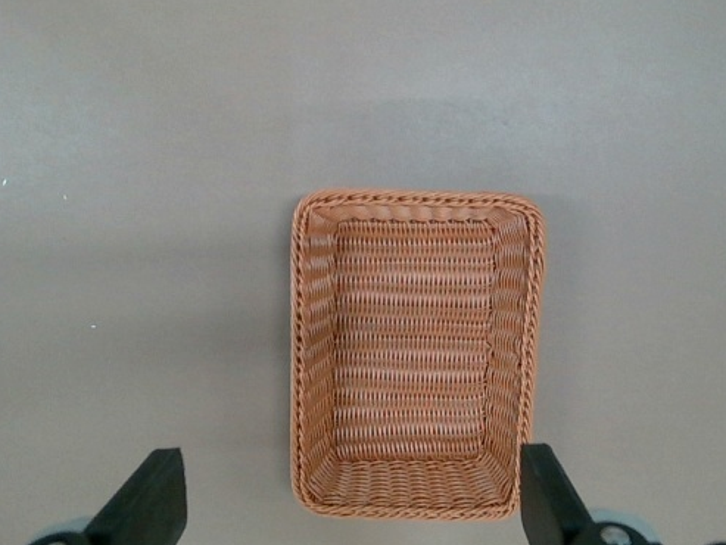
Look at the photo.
I need to know which is nearer the camera, the spot at pixel [68, 31] or the spot at pixel [124, 489].
[a] the spot at pixel [68, 31]
[b] the spot at pixel [124, 489]
Answer: b
I need to know if the spot at pixel [623, 335] is closer than 100 centimetres to the camera.
[a] Yes
[b] No
Answer: a
Find the distance between the spot at pixel [52, 270] and the camera.
[a] 63.9 centimetres
[b] 92.7 centimetres
Answer: a
Measure the straight-line distance from the spot at pixel [68, 31] to the spot at pixel [254, 287].
[a] 32.5 centimetres
[b] 73.4 centimetres
[c] 110.4 centimetres
[d] 48.8 centimetres
Answer: a
Between the spot at pixel [52, 270] and the spot at pixel [255, 53], what's the distance?
[a] 32.5 centimetres
[b] 71.0 centimetres
Answer: a
